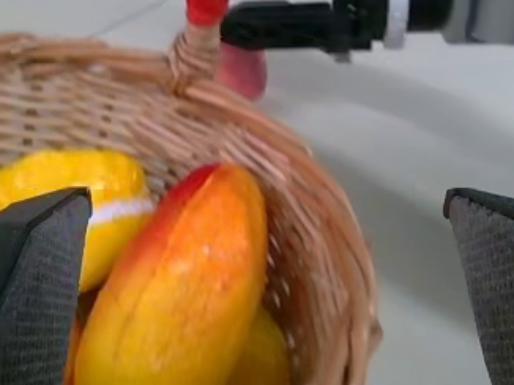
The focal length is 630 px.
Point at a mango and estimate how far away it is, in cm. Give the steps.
Pixel: (175, 306)
Endpoints: (104, 284), (240, 352)
Span in pixels = √((240 − 104)² + (352 − 284)²) = 152 px
Real span ≈ 4.8 cm
Depth = focal length × real span ÷ span in pixels = 630 × 4.8 ÷ 152 = 19.9 cm
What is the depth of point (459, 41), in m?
0.342
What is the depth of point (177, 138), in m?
0.257
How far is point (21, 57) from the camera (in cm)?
24.2
